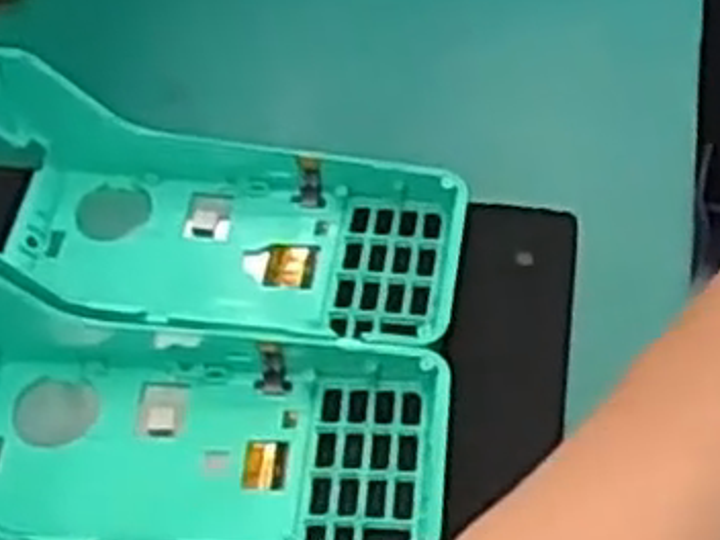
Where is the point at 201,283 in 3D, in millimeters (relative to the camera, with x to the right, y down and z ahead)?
(-52, 4, 443)

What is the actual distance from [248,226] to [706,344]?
0.197 metres

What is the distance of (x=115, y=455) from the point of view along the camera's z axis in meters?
0.415

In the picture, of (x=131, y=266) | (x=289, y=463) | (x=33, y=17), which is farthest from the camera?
(x=33, y=17)

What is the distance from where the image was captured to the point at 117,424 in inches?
16.62

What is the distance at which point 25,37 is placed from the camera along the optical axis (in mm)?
585

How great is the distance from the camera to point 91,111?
464 mm

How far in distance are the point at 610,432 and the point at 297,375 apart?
0.440ft

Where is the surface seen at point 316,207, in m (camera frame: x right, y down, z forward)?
(-0.015, -0.022, 0.468)

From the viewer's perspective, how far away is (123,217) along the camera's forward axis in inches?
18.66

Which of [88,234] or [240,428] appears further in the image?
[88,234]

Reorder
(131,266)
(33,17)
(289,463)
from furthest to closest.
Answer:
(33,17) → (131,266) → (289,463)

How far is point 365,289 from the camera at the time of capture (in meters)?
0.450

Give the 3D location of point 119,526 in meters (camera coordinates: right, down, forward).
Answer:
(-0.071, 0.076, 0.396)

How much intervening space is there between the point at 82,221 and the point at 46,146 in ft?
0.101

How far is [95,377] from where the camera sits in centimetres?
43.2

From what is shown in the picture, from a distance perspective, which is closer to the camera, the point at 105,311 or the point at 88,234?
the point at 105,311

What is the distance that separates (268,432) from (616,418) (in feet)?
0.441

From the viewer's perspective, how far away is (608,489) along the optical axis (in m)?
0.304

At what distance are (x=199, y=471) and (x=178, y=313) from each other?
0.167 feet

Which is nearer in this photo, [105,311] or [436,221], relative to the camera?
[105,311]

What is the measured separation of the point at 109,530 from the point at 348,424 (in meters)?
0.078

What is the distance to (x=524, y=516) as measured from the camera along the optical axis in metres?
0.309
